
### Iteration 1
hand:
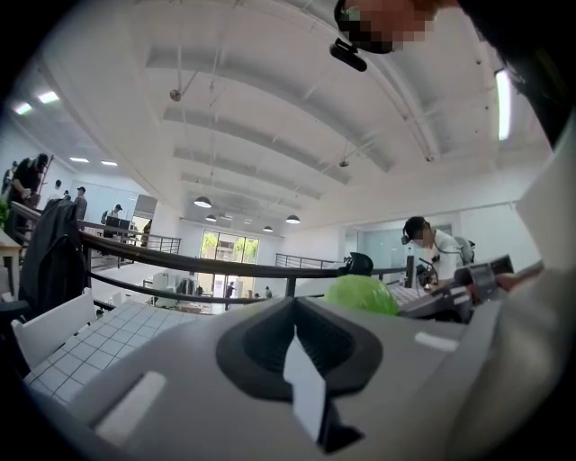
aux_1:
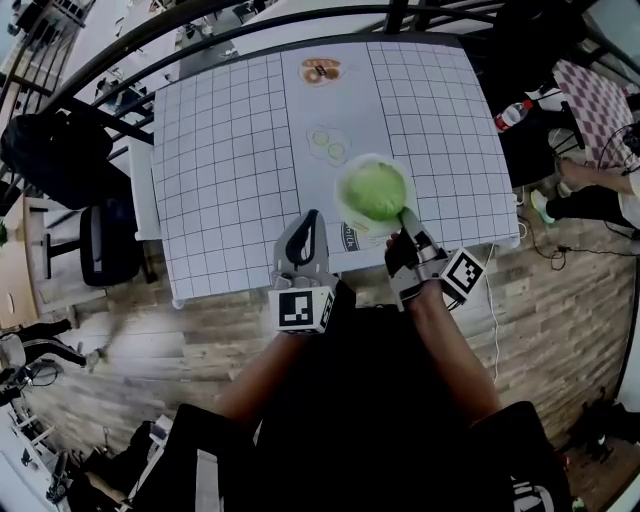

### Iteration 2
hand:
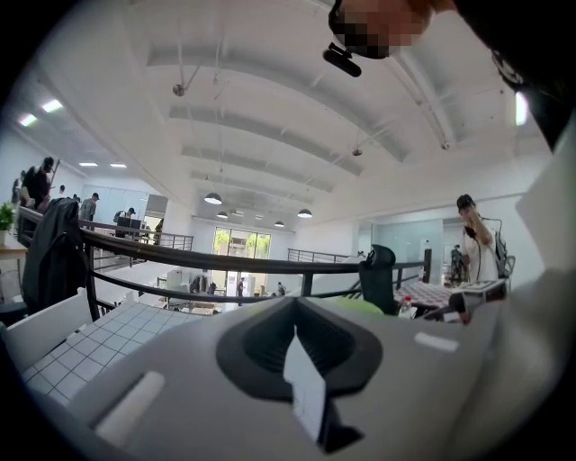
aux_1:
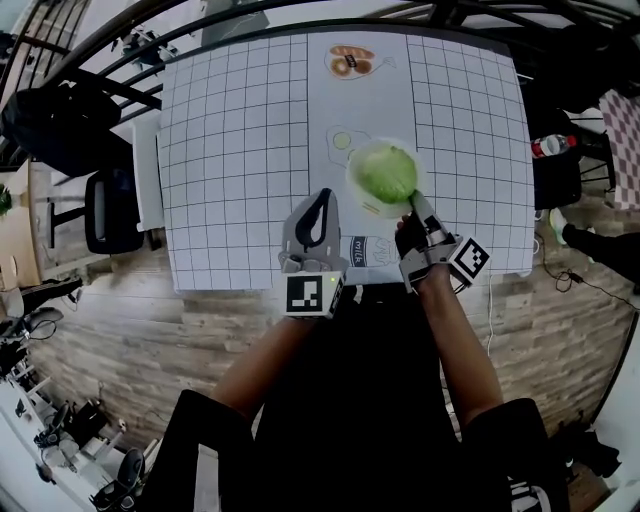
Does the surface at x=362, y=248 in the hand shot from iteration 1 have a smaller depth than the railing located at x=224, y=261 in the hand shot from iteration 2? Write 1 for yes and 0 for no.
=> 0
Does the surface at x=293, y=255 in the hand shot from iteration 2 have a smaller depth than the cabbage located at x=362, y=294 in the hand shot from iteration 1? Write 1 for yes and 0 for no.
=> 0
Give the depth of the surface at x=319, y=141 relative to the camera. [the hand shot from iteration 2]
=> 3.02 m
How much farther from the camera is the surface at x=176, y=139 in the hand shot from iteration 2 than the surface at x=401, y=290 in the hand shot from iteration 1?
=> 1.17 m
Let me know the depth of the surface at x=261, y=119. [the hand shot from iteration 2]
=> 2.48 m
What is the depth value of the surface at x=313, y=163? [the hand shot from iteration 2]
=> 3.84 m
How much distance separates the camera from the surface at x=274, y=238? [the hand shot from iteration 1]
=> 6.37 m
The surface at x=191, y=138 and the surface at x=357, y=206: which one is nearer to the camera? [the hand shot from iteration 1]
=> the surface at x=191, y=138
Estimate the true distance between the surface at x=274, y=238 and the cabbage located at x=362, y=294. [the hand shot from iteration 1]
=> 6.29 m
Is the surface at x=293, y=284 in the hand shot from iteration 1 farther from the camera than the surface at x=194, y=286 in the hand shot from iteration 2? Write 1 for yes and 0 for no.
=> 0
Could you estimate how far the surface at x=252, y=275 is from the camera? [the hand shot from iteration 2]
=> 5.20 m
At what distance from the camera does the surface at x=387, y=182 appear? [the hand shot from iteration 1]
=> 3.20 m
